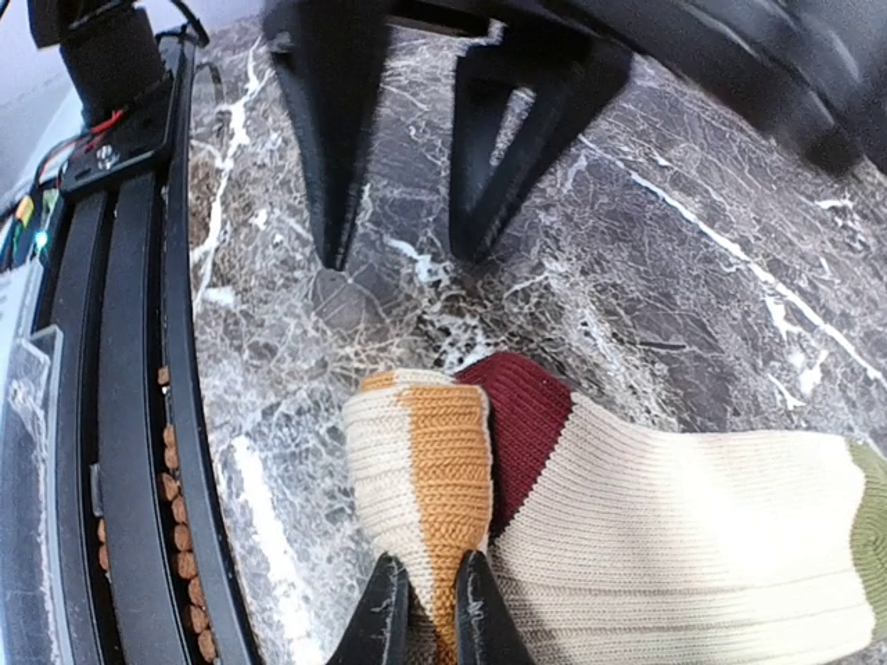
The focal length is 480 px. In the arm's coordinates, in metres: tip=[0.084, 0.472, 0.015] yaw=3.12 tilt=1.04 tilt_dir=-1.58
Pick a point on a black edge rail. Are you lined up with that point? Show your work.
Black edge rail: at (236, 644)
Where the gripper would land if lowered straight down: (433, 579)
Error right in the picture ≈ -0.050 m
Error up in the picture ≈ -0.021 m
Picture right, in the arm's axes = (cos(yaw), sin(yaw)) = (cos(3.12), sin(3.12)) = (-1.000, 0.022)
Picture up, in the arm's axes = (-sin(yaw), cos(yaw)) = (-0.022, -1.000)
Move = error right × picture right + error up × picture up = -0.050 × (-1.000, 0.022) + (-0.021) × (-0.022, -1.000) = (0.050, 0.020) m
Target = tip + move = (0.084, 0.472) + (0.050, 0.020) = (0.134, 0.492) m
Length of the move = √(0.050² + 0.020²) = 0.054 m
Lined up (within 0.02 m)? 0.054 ≥ 0.02, so no
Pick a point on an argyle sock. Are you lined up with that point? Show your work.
Argyle sock: at (417, 435)
Where the gripper would land if lowered straight down: (433, 579)
Error right in the picture ≈ -0.003 m
Error up in the picture ≈ 0.026 m
Picture right, in the arm's axes = (cos(yaw), sin(yaw)) = (cos(3.12), sin(3.12)) = (-1.000, 0.022)
Picture up, in the arm's axes = (-sin(yaw), cos(yaw)) = (-0.022, -1.000)
Move = error right × picture right + error up × picture up = -0.003 × (-1.000, 0.022) + 0.026 × (-0.022, -1.000) = (0.002, -0.026) m
Target = tip + move = (0.084, 0.472) + (0.002, -0.026) = (0.086, 0.446) m
Length of the move = √(0.002² + (-0.026)²) = 0.026 m
Lined up (within 0.02 m)? 0.026 ≥ 0.02, so no
